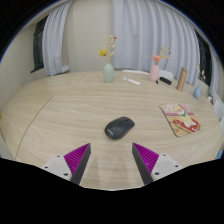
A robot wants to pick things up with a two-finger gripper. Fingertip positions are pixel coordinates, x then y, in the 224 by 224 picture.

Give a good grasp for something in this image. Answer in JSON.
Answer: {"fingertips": [[116, 117], [135, 130]]}

